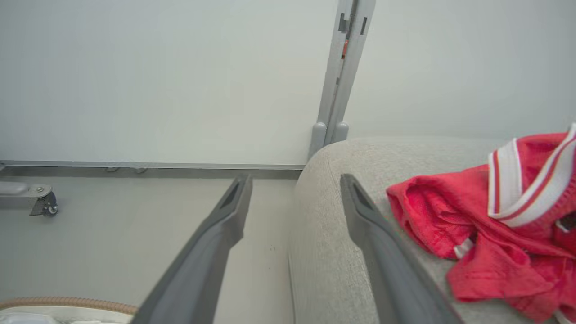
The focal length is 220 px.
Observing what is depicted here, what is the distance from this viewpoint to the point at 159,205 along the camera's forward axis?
0.64m

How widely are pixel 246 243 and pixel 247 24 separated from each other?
51.3 cm

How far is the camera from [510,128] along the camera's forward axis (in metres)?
0.71

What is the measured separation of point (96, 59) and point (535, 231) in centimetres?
74.4

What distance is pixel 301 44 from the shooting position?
1.661 feet

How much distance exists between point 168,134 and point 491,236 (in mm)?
674

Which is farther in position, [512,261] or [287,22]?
[287,22]

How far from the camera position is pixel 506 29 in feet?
1.70

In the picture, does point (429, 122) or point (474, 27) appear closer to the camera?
point (474, 27)

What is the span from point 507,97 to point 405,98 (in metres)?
0.33

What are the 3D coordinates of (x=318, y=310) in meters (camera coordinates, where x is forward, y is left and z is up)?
(0.239, -0.035, -0.162)

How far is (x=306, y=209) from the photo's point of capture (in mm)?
331

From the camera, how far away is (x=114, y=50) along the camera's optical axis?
1.553 ft

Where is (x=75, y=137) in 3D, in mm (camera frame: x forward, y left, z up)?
(591, 581, 66)

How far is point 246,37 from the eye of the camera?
486mm

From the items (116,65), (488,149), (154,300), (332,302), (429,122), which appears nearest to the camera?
(154,300)

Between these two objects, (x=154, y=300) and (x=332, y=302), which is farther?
(x=332, y=302)

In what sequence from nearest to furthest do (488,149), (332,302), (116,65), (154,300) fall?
(154,300), (332,302), (488,149), (116,65)

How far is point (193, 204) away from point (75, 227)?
0.970 feet

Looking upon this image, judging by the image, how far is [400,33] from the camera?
51.1cm

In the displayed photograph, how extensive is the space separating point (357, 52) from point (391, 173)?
373mm

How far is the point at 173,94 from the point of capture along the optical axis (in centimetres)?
54.7

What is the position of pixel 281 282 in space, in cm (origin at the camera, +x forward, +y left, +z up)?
(50.2, 1.1, -27.6)
